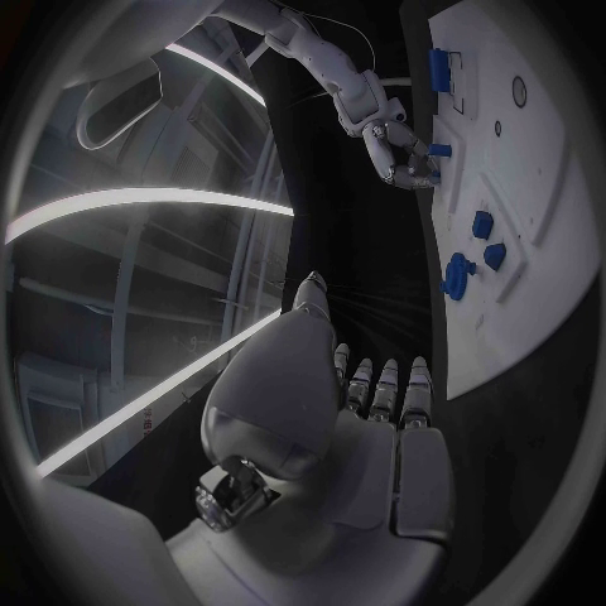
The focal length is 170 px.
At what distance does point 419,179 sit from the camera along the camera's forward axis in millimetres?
206

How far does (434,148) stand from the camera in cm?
14.8
